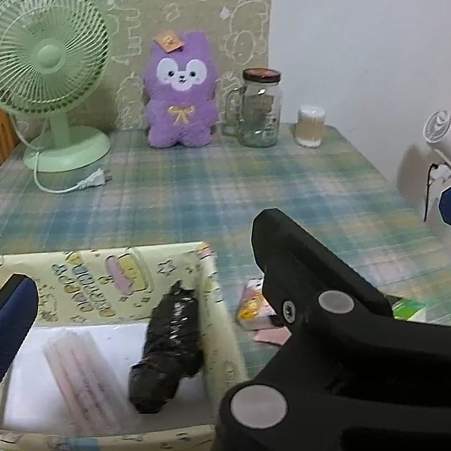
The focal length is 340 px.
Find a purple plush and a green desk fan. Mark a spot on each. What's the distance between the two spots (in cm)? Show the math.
Purple plush: at (179, 79), depth ≈ 60.0 cm
Green desk fan: at (44, 42), depth ≈ 43.1 cm
Gap in the image plane ≈ 19.4 cm
Depth gap = 60.0 - 43.1 = 16.9 cm
Total distance = sqrt(gap in the image plane^2 + depth gap^2) = sqrt(19.4^2 + 16.9^2) = 25.7 cm
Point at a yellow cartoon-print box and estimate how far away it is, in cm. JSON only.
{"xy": [109, 284], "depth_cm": 26.6}
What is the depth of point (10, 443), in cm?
12.1
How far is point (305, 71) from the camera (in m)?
0.682
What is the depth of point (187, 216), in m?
0.459
